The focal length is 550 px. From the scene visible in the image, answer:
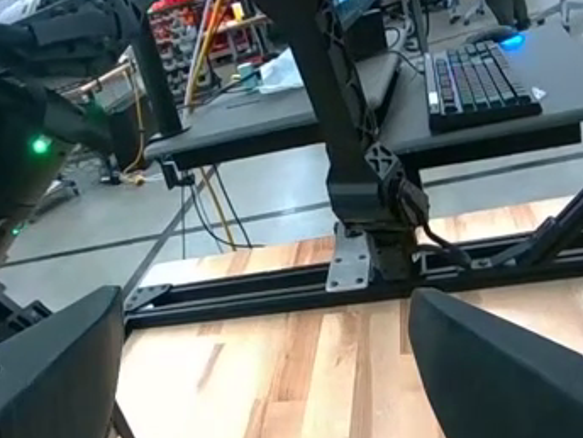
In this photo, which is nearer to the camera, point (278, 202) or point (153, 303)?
point (153, 303)

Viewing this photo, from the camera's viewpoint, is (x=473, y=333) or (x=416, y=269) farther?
(x=416, y=269)

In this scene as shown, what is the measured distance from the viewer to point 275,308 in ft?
2.26

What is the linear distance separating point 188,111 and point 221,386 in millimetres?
758

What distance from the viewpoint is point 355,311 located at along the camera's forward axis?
0.65 meters

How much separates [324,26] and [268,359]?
35.1 cm

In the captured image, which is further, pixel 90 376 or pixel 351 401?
pixel 351 401

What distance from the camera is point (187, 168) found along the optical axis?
1042 millimetres

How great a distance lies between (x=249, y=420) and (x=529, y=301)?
0.30 metres

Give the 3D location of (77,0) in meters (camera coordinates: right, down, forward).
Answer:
(-0.120, -0.122, 0.292)

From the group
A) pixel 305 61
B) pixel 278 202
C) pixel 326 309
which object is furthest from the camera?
pixel 278 202

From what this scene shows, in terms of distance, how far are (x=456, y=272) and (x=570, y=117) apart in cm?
35.5

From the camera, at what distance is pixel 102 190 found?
429.4 cm

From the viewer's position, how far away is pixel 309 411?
0.53m

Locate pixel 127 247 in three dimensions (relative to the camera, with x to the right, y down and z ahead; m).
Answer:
(-0.983, 0.168, 3.195)

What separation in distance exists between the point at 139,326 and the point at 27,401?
2.327 feet

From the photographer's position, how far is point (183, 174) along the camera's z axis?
111.0 centimetres

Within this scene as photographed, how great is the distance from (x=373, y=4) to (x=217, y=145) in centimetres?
48.4

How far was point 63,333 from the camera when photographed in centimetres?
7.8

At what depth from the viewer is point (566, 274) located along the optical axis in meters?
0.60

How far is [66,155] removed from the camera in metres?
0.30

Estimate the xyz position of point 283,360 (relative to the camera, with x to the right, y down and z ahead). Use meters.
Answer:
(-0.010, 0.154, 0.602)

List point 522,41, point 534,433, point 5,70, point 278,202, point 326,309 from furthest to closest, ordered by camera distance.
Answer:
point 278,202 > point 522,41 > point 326,309 > point 5,70 > point 534,433
